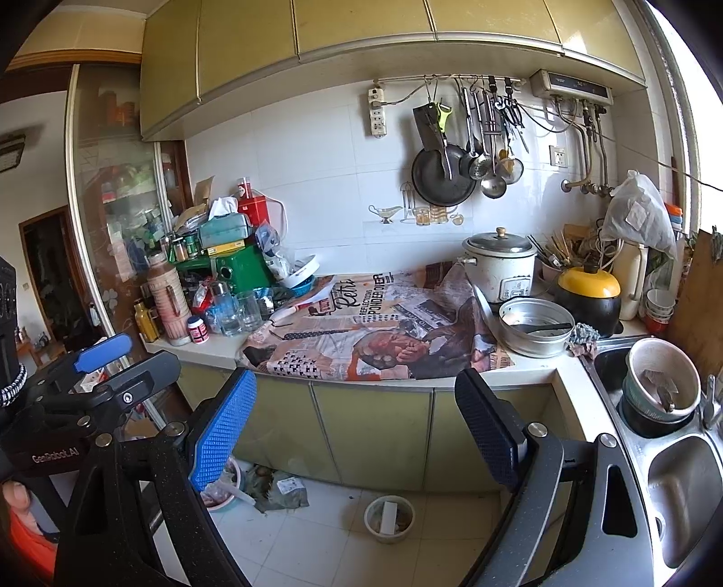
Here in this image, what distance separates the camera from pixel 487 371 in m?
0.58

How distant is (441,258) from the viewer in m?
1.07

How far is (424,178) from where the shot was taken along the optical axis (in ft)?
2.90

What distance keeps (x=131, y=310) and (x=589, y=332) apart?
5.347 ft

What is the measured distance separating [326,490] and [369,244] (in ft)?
3.60

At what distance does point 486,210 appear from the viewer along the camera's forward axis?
94.0 cm

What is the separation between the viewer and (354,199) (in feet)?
3.43

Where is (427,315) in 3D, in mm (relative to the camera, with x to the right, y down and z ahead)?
(233, 56, 858)

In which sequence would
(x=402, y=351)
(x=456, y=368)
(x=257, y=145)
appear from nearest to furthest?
1. (x=456, y=368)
2. (x=402, y=351)
3. (x=257, y=145)

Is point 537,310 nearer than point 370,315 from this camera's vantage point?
Yes

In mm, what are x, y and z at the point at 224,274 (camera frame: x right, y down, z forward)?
(-470, -87, 936)

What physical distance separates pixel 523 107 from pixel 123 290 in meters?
1.75

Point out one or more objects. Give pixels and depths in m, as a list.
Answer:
- crumpled wrapper (282, 490): 0.970 m
- small round tub (390, 518): 0.754 m

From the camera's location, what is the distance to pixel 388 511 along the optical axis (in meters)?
0.79

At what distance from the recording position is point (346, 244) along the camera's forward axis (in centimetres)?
113.5

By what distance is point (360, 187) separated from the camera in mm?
1021

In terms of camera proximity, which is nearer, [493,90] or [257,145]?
[493,90]

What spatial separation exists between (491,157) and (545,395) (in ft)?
2.54
